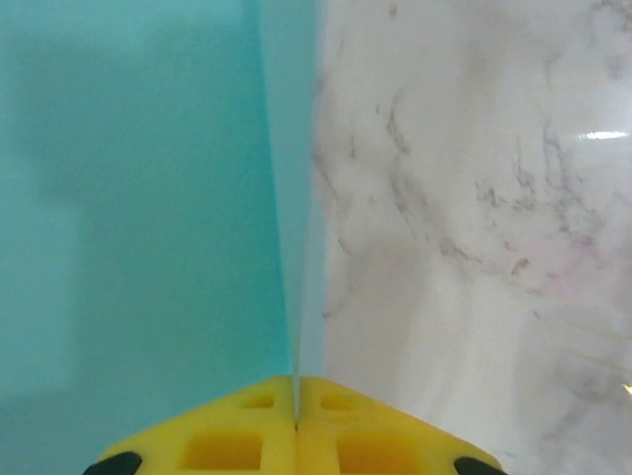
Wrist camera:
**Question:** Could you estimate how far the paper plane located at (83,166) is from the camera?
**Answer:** 10 centimeters

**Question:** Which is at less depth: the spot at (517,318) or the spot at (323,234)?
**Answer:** the spot at (323,234)

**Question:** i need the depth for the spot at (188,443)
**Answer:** 7 centimeters

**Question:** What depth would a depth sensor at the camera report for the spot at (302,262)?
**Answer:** 14 centimeters

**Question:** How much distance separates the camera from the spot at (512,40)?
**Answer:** 19 centimeters

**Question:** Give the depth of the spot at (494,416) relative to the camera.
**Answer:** 23 centimeters

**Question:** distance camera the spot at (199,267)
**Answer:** 12 centimeters

